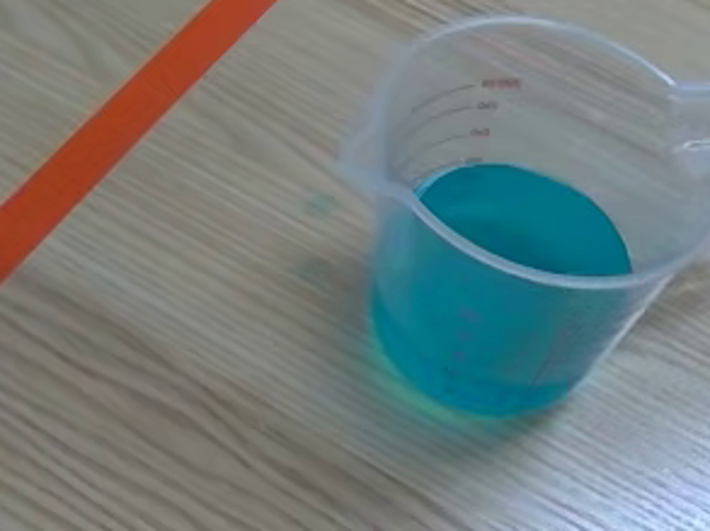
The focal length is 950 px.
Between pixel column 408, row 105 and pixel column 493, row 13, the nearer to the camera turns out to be pixel column 408, row 105.
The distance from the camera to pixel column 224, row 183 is 13.4 inches.
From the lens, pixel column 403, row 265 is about 9.8 inches away.
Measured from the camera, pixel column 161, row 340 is 12.1 inches away.
